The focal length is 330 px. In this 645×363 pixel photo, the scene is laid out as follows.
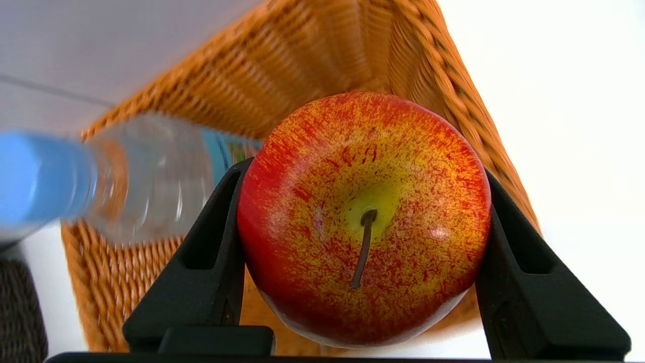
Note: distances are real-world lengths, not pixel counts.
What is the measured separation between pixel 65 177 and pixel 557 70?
0.288m

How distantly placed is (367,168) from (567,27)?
241mm

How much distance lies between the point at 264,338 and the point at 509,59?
0.862 feet

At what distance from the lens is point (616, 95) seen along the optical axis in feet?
0.704

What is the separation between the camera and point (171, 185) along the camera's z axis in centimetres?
13.9

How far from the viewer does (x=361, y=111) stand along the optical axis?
0.290ft

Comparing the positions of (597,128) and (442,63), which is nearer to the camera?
(442,63)

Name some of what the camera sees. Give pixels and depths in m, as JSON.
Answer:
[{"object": "basket", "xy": [312, 65], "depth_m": 0.232}, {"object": "apple", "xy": [363, 216], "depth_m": 0.086}]

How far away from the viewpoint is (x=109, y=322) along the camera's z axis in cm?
24.3

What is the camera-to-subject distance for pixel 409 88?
0.210m

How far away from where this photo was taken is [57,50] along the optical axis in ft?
0.622

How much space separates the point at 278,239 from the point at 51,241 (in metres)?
0.474

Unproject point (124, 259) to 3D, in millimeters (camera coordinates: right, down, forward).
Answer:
(-164, 61, 267)

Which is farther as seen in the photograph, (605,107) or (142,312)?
(605,107)

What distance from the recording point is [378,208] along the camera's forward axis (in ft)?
0.281

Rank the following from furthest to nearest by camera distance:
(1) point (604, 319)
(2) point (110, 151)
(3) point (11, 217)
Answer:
1. (2) point (110, 151)
2. (3) point (11, 217)
3. (1) point (604, 319)

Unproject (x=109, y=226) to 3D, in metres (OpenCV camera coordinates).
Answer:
(-0.085, 0.016, 0.128)

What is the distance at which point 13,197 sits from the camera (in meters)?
0.102
